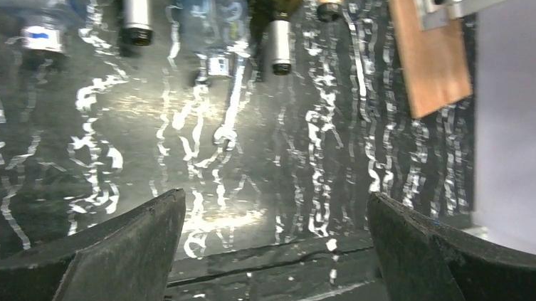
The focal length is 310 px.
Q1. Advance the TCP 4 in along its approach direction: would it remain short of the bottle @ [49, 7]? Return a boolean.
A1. True

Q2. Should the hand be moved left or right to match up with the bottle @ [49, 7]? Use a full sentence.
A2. To grasp the bottle @ [49, 7], the jaws have to slide left.

